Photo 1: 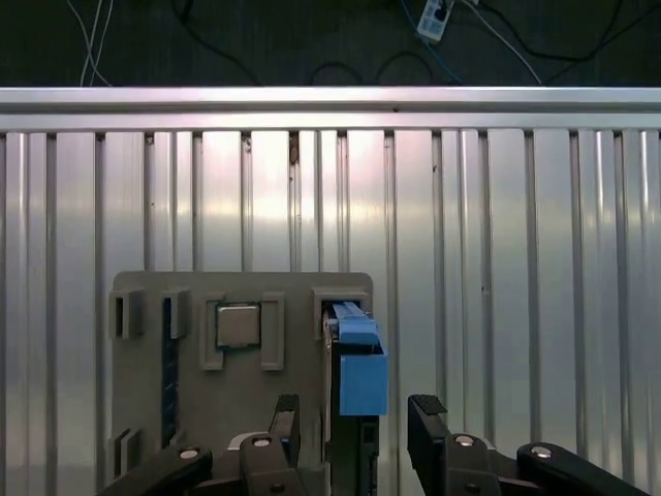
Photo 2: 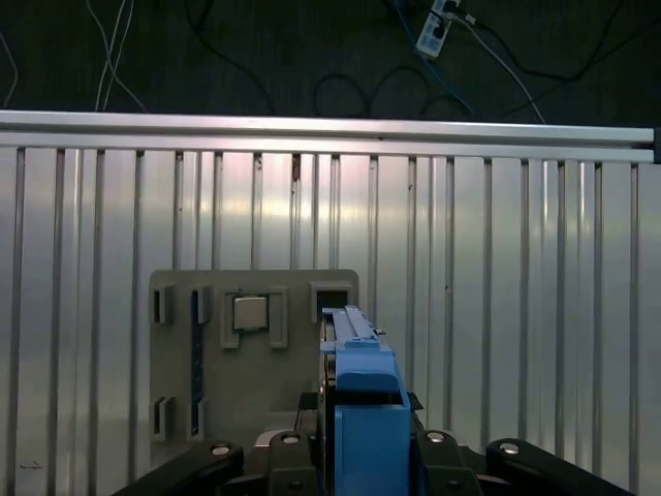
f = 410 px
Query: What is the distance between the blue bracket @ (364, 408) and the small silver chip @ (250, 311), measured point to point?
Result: Somewhere around 301 mm.
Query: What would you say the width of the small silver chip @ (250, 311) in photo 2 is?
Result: Probably around 32 mm.
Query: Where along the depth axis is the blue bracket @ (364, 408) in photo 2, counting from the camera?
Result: 110 mm or so.
